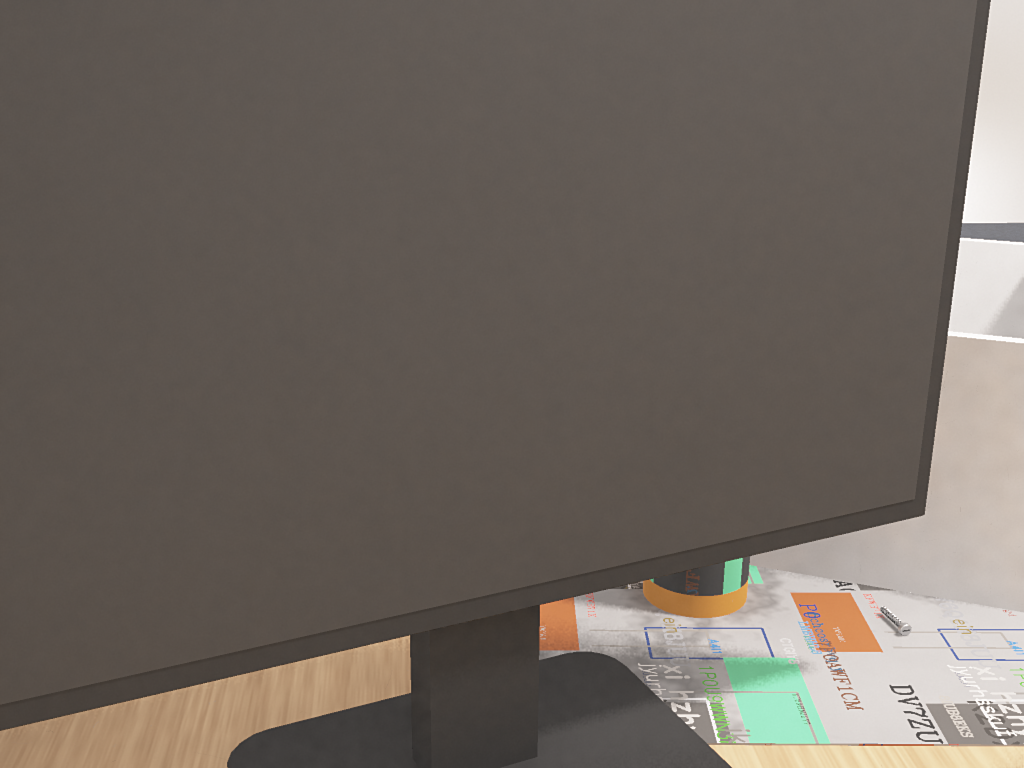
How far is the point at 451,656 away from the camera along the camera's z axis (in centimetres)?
54.5

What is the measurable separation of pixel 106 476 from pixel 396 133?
0.542 feet

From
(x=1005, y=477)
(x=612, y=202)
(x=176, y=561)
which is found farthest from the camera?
(x=1005, y=477)

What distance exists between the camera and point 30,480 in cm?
43.0

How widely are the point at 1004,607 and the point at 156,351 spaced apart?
552 millimetres

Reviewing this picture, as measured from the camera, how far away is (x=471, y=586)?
0.526 m

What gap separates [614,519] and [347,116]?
0.220 meters

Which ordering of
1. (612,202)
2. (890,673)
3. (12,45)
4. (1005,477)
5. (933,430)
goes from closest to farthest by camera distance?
(12,45) < (612,202) < (933,430) < (890,673) < (1005,477)

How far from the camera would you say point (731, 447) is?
1.863ft

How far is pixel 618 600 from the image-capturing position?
753mm

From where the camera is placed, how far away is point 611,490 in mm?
544

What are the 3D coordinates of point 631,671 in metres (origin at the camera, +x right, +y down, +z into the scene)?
(0.065, 0.157, 0.659)

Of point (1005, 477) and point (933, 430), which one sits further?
point (1005, 477)

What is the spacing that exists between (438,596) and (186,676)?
0.108 m

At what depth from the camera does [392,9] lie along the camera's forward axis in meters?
0.437

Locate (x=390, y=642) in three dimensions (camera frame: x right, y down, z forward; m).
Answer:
(-0.071, 0.151, 0.706)

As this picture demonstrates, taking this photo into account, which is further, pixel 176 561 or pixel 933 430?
pixel 933 430

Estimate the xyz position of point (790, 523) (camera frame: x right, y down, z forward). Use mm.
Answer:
(138, 69, 599)

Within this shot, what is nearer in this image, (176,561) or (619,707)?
(176,561)

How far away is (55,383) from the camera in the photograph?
0.424 m

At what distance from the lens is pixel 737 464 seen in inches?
22.54

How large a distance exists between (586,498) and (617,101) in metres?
0.173

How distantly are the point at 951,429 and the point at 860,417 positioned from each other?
0.156 meters
